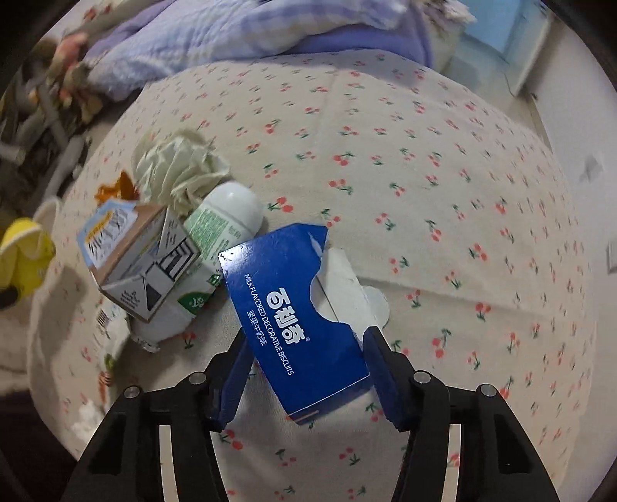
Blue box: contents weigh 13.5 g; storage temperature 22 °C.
Question: depth from camera for the point near <135, 263>
Spell it out.
Answer: Eight centimetres.

Question: Is it the case that the surface at <294, 169> is closer to the camera than the blue biscuit box near <292, 313>? (yes/no)
Answer: No.

Question: Between the surface at <339, 342> and the point near <135, 263>, how far is it? Spell it out.
Answer: Ten centimetres.

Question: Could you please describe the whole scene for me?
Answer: A dark two-fingered gripper is reaching towards a torn packet on a pale surface patterned with small red flowers or cherries. A carton, a bottle with a white cap and some crumpled wrapping lie to the left. Checked and purple fabric can be seen at the far side, with a pale wall on the right.

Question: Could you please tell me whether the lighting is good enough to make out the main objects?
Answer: Yes, the lighting is adequate and the main objects are clear.

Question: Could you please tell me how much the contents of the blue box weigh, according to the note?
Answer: They weigh 13.5 g.

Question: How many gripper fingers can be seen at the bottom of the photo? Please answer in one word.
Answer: Two

